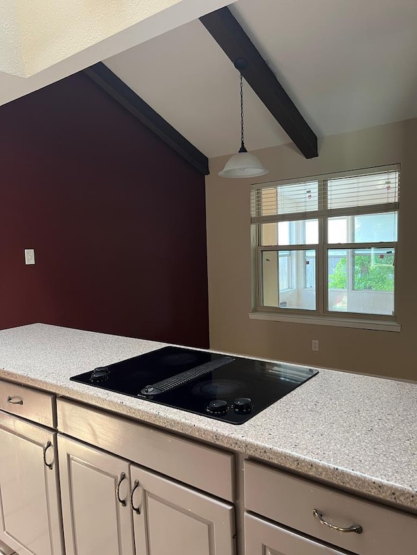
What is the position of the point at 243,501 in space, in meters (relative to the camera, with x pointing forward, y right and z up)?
(0.98, 0.09, -0.55)

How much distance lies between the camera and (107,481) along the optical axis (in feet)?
4.18

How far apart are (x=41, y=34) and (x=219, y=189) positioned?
10.1 ft

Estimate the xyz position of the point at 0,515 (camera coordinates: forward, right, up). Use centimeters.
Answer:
(175, -91, -104)

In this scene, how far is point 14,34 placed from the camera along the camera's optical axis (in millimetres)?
1775

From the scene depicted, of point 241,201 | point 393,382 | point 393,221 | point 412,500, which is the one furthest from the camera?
point 241,201

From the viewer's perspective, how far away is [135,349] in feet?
5.96

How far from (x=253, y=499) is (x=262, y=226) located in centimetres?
385

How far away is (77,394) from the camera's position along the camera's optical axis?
1314mm

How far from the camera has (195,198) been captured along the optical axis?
4.66m

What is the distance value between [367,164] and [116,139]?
235 centimetres

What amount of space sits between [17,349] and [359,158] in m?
3.36

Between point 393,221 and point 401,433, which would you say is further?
point 393,221

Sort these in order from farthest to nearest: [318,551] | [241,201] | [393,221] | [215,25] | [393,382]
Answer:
[241,201]
[393,221]
[215,25]
[393,382]
[318,551]

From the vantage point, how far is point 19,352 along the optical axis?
1.80m

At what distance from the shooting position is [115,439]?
49.1 inches

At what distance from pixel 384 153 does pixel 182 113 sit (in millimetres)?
1942

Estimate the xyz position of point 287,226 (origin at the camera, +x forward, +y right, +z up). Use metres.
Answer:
(4.45, 0.88, 0.57)

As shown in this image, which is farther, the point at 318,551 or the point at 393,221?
the point at 393,221

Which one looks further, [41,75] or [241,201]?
[241,201]

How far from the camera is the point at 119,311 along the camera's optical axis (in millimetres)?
3754

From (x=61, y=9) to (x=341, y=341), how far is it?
140 inches

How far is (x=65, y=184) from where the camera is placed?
10.8 ft
